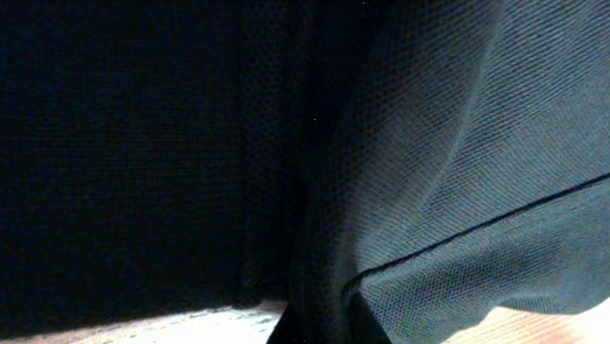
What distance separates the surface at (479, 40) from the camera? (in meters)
0.070 m.
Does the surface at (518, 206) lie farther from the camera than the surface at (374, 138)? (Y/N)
Y.
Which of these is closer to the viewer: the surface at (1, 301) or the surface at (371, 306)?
The surface at (1, 301).
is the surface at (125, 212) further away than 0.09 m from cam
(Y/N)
N.
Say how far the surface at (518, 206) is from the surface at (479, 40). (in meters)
0.063 m.
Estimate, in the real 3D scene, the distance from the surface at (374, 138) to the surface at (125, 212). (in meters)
0.047 m.
